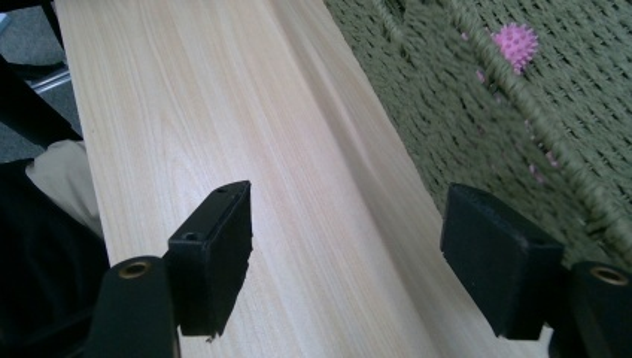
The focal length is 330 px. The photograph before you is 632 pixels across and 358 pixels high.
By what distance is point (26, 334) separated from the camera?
273 mm

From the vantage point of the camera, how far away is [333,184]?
23.1 centimetres

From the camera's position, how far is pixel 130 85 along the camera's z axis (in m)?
0.282

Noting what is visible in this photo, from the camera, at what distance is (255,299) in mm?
212

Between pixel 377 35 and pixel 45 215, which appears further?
pixel 45 215

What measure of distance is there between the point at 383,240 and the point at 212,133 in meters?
0.154

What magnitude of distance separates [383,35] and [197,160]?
161 millimetres

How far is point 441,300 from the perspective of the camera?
0.651 ft

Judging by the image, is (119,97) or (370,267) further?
(119,97)

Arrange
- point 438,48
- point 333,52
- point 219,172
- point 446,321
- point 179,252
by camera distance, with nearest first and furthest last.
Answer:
point 179,252 < point 438,48 < point 446,321 < point 219,172 < point 333,52

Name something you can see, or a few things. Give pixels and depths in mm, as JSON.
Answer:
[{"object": "ball", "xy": [517, 42], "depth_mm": 210}, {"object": "trouser leg", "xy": [63, 179], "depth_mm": 345}]

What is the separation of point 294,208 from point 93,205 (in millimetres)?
256

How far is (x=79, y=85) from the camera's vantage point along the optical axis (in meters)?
0.289

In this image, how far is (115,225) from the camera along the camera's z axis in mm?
241

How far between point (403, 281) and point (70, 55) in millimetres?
352

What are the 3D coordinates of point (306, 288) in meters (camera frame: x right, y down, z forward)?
(-0.006, 0.071, 0.211)

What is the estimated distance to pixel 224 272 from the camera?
0.077 meters

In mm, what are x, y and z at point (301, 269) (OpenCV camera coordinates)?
(-9, 60, 215)
